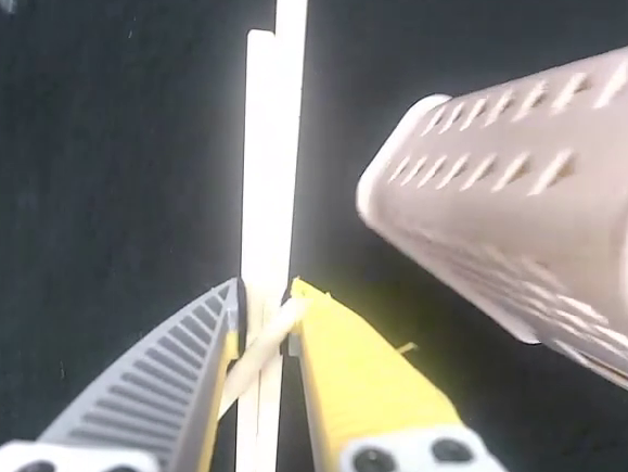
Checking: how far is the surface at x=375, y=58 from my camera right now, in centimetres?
23.2 centimetres.
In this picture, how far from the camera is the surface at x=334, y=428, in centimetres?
8.4 centimetres.
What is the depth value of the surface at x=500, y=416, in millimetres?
278 millimetres.
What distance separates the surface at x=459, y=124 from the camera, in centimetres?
19.0 centimetres.
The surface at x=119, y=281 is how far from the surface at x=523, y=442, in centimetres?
23.5 centimetres.
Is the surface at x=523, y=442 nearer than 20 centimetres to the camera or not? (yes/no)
No.
